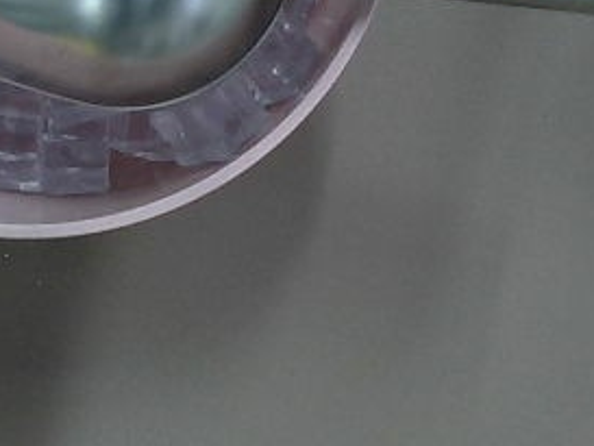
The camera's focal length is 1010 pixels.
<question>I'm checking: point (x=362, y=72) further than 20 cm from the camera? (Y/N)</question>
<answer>Y.</answer>
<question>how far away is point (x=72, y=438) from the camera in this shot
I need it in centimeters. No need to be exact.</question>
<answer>Depth: 35 cm.</answer>
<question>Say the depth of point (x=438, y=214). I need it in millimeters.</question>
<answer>Around 369 mm.</answer>
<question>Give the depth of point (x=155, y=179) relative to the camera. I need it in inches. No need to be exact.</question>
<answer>Looks like 12 in.</answer>
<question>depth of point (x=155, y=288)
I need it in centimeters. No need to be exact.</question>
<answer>Its depth is about 36 cm.</answer>
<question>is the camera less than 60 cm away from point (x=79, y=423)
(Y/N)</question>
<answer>Y.</answer>
